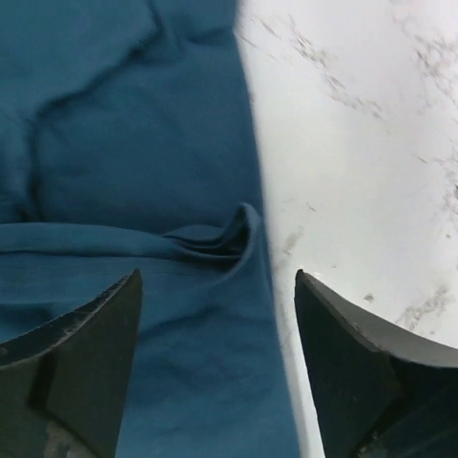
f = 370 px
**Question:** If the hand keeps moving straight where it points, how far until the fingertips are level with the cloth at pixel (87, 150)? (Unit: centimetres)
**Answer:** 10.0 cm

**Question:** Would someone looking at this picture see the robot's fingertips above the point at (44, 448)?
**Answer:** yes

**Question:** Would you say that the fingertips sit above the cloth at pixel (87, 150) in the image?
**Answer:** no

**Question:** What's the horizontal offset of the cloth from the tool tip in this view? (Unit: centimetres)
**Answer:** left by 7.8 cm

